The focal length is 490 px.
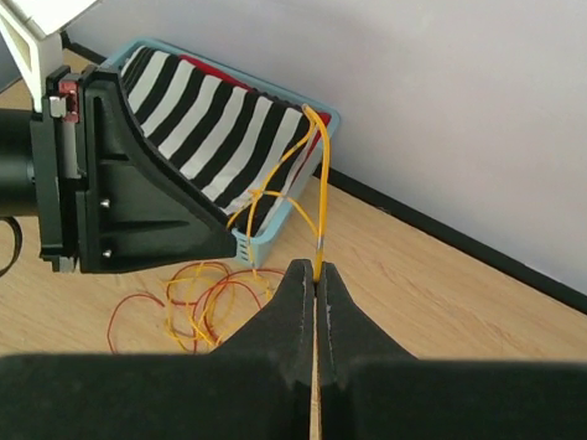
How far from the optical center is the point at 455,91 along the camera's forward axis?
0.47 meters

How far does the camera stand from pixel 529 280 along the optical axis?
0.58 m

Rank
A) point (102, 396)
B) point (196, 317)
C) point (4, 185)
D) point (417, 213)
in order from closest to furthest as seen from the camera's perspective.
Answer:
point (102, 396), point (4, 185), point (196, 317), point (417, 213)

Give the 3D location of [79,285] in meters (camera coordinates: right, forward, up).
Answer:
(-0.232, 0.547, -0.072)

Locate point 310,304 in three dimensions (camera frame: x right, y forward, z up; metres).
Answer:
(0.004, 0.107, -0.018)

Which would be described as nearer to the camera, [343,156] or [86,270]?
[86,270]

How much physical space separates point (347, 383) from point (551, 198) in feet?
1.76

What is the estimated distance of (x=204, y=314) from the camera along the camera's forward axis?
1.749 ft

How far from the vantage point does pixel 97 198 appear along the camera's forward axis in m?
0.25

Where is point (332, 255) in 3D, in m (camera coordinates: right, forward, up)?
(0.047, 0.576, -0.043)

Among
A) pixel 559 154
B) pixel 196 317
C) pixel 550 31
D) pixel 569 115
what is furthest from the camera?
pixel 196 317

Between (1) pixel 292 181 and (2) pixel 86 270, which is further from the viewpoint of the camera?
(1) pixel 292 181

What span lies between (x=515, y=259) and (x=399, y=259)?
6.25 inches

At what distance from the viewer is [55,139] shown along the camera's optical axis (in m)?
0.24

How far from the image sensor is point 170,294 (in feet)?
1.79

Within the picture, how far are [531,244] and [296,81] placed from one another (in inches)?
13.62

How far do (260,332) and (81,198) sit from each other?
19.2 centimetres

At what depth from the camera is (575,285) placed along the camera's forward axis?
22.80 inches

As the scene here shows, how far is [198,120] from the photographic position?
23.31 inches

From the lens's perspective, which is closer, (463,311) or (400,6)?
(400,6)

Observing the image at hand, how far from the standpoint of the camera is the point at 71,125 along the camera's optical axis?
0.24m

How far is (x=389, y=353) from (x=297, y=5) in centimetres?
48.1

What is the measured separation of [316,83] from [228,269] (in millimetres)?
238
